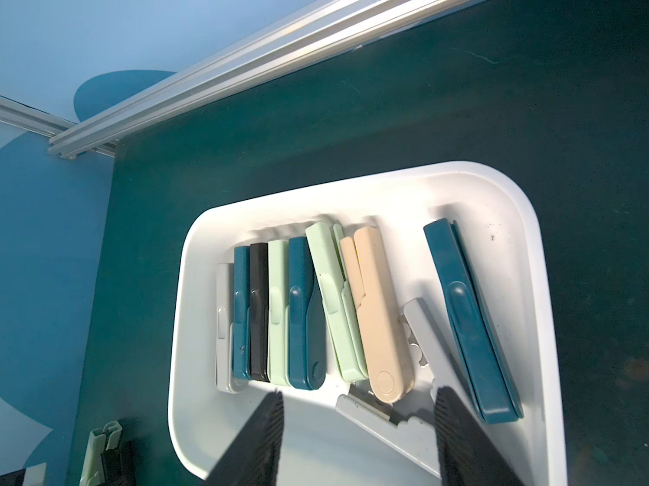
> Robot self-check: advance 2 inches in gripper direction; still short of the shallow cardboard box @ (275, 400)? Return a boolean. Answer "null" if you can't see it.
null
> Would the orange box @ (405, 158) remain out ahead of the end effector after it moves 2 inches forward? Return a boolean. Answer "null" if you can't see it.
null
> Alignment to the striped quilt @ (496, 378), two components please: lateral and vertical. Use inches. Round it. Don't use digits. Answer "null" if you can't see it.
null
